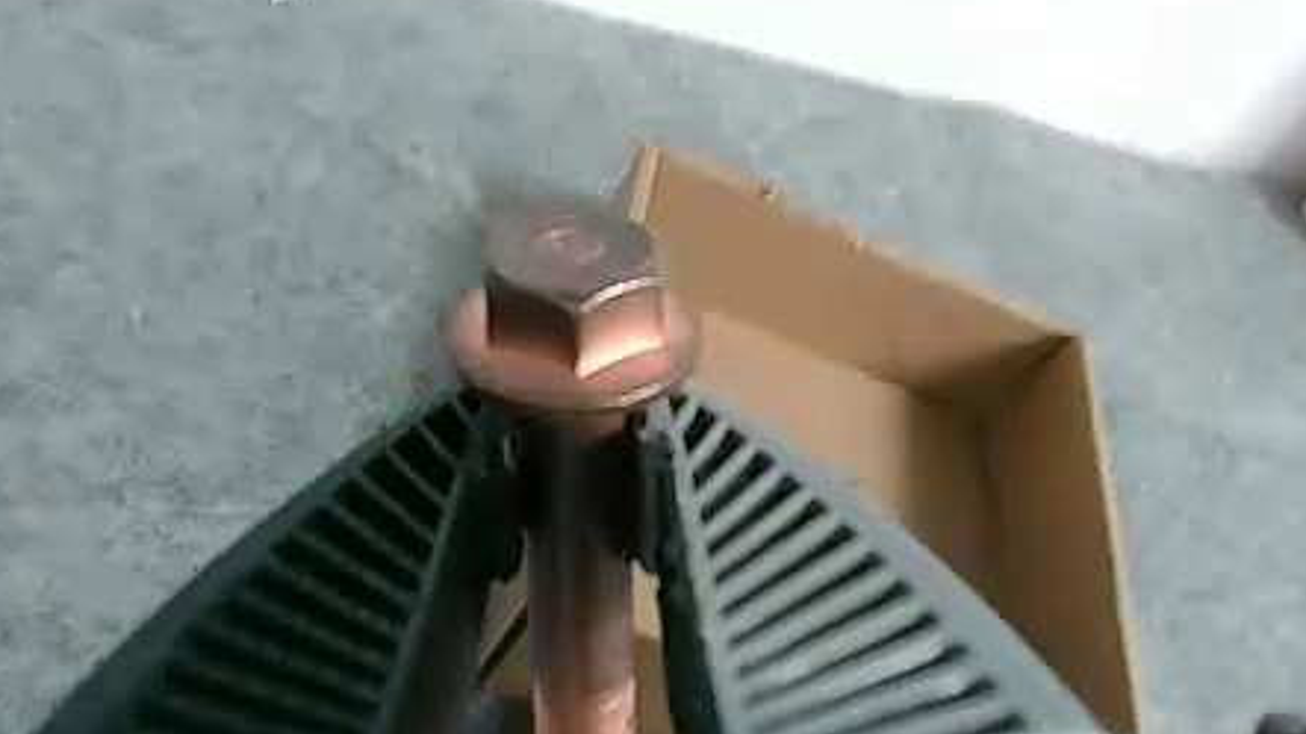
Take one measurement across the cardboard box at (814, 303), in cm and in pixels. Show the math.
Physical span ≈ 16.9 cm
Opposite edges: (636, 156), (1122, 558)
Span in the image = √((1122 - 636)² + (558 - 156)²) = 631 px
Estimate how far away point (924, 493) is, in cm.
40.8
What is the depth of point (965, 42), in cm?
56.8
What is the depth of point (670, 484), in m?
0.110
